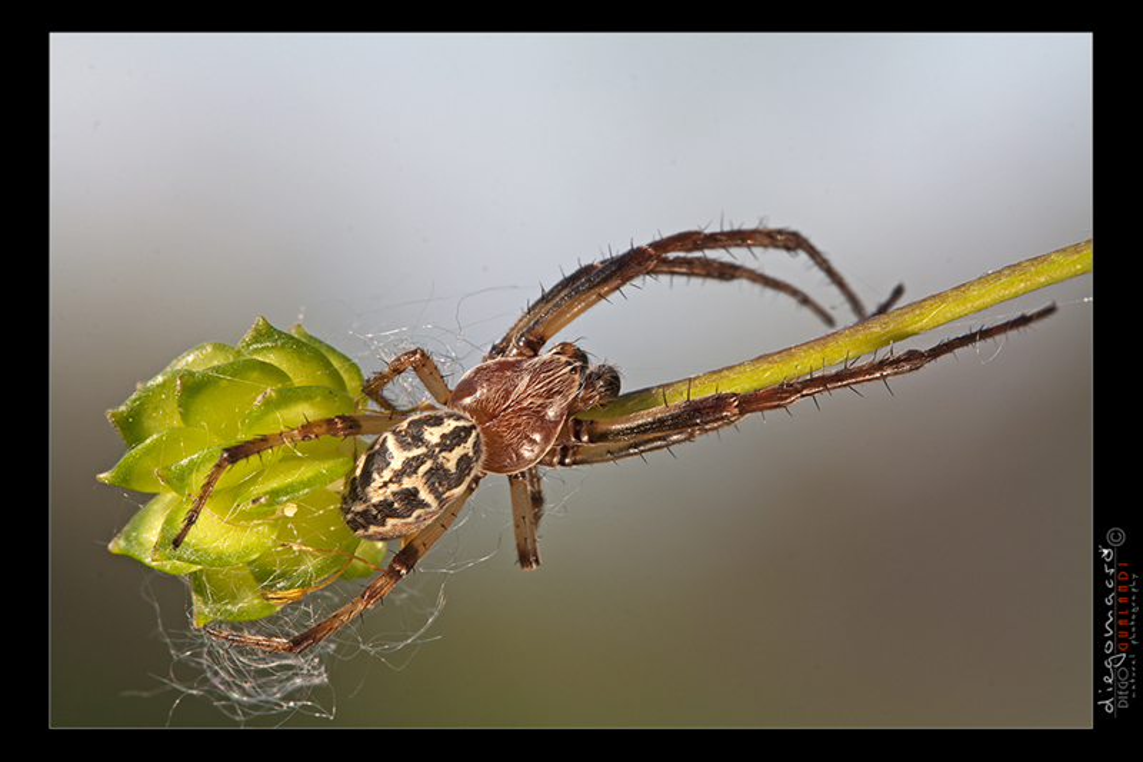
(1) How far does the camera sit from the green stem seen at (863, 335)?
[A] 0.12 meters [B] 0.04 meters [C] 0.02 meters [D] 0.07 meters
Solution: [C] 0.02 meters
